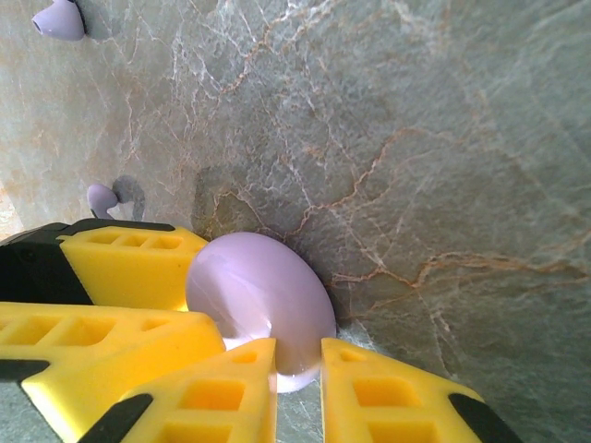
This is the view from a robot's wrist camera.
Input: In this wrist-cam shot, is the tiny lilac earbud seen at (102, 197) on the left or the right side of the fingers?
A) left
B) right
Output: A) left
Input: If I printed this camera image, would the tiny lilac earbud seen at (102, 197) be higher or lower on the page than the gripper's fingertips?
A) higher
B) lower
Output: A) higher
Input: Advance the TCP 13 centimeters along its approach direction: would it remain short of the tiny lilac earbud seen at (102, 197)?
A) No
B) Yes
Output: A) No
